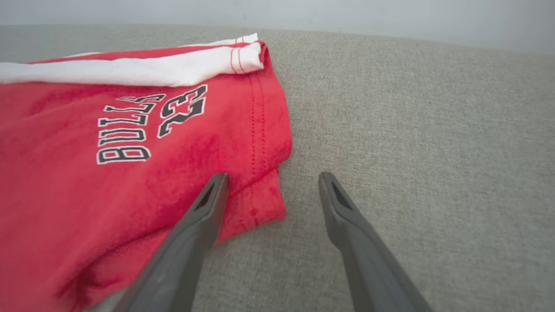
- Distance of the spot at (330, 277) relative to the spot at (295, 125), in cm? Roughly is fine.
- Best guess: 8 cm.
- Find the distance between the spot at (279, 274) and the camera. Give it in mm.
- I'd say 97 mm.
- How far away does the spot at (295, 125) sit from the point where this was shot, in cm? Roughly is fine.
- That's 14 cm.
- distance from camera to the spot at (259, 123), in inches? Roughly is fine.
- The depth is 5 in.
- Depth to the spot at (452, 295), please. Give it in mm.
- The spot at (452, 295) sits about 89 mm away.
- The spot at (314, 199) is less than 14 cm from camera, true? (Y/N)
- Y
